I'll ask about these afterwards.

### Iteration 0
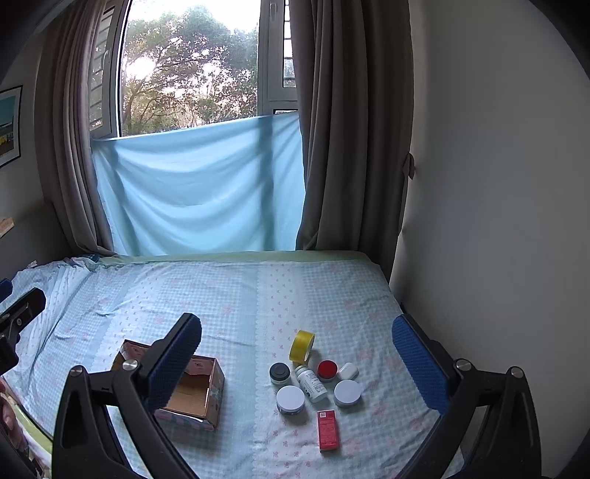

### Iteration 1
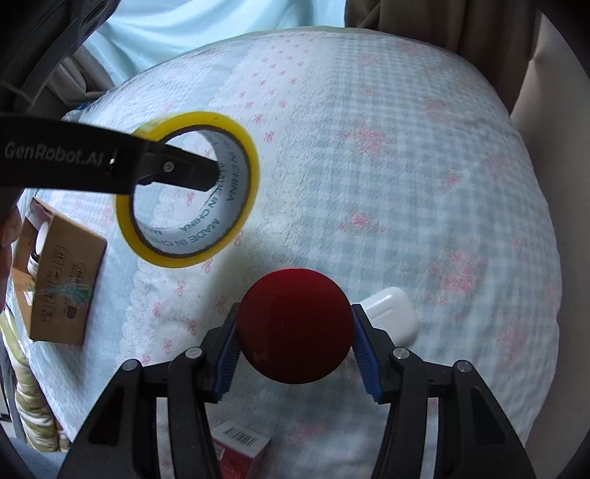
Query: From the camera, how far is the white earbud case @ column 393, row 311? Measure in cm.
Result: ~14.1 cm
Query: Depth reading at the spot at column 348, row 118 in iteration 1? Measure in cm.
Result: ~21.6 cm
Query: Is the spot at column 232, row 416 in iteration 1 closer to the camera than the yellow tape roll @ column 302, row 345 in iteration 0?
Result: Yes
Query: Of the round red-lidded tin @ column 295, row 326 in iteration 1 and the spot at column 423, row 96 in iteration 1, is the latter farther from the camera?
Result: Yes
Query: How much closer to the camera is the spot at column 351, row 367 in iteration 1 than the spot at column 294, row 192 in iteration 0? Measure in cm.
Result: 98.5 cm
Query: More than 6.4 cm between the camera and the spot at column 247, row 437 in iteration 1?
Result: Yes
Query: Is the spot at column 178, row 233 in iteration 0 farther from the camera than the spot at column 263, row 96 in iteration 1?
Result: Yes
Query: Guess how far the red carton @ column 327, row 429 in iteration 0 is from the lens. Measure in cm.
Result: ~38.8 cm
